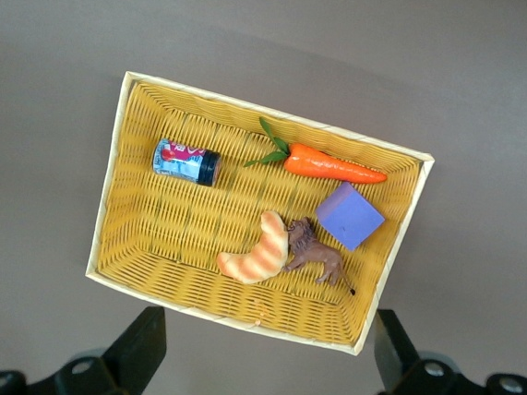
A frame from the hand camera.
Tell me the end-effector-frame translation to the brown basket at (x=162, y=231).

left: 18.3 centimetres, down: 4.6 centimetres and forward: 35.5 centimetres

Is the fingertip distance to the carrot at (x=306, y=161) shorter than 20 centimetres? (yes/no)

no

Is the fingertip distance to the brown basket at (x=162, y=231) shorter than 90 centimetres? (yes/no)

yes

